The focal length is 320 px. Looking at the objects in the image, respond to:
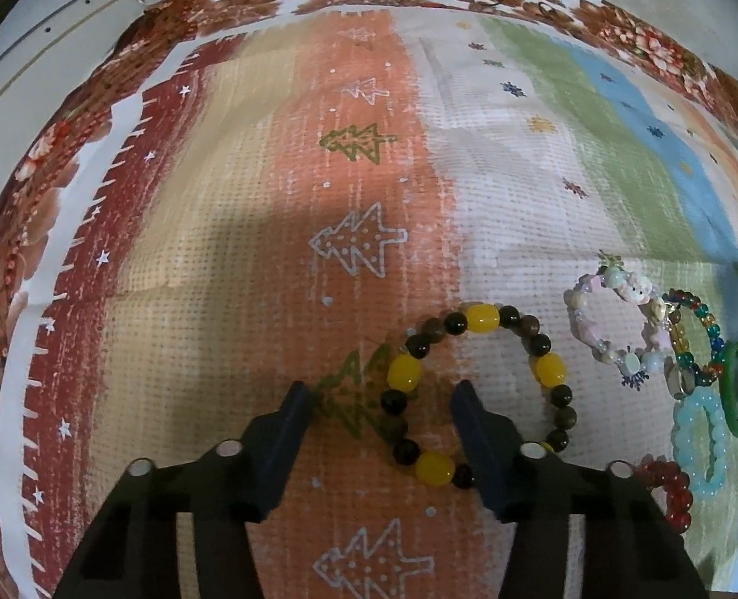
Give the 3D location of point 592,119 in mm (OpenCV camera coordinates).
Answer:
(196, -164, 198)

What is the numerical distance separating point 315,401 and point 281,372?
0.018m

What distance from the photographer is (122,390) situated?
0.378ft

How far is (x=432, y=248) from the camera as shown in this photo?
13.9cm

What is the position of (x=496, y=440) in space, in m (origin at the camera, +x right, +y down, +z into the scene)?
(0.035, 0.038, 0.076)

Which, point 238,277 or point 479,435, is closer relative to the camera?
point 479,435

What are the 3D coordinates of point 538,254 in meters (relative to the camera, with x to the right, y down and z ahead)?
(0.082, -0.022, 0.138)

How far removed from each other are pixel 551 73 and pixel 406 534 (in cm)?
39.4

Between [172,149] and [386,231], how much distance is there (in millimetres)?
181

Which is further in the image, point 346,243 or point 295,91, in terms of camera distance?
point 295,91

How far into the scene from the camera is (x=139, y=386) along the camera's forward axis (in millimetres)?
116

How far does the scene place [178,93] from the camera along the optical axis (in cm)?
22.0

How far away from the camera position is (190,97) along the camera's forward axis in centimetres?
21.6

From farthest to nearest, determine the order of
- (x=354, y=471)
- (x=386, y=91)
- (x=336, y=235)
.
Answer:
1. (x=386, y=91)
2. (x=336, y=235)
3. (x=354, y=471)

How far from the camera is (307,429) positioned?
0.111 meters

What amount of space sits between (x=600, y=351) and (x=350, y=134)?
17.8cm

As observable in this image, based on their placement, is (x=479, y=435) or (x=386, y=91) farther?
(x=386, y=91)

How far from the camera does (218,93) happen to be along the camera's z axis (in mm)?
212

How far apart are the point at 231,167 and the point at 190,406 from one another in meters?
0.136

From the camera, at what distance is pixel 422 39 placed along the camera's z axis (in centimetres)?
24.8

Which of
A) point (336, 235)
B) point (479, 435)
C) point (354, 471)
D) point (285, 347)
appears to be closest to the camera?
point (479, 435)

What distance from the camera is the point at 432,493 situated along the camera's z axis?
0.098m

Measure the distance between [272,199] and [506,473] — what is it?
0.156 meters
